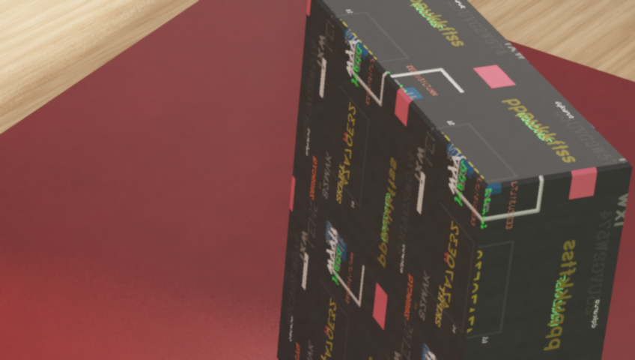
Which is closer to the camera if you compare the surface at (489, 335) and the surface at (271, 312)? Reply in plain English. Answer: The surface at (489, 335) and the surface at (271, 312) differ in depth, and the closer of them is the surface at (489, 335).
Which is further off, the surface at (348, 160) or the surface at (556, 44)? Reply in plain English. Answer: Comparing the surface at (556, 44) and the surface at (348, 160), the more distant object is the surface at (556, 44).
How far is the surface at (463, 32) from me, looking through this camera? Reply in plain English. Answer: The surface at (463, 32) sits 23.9 in from the camera.
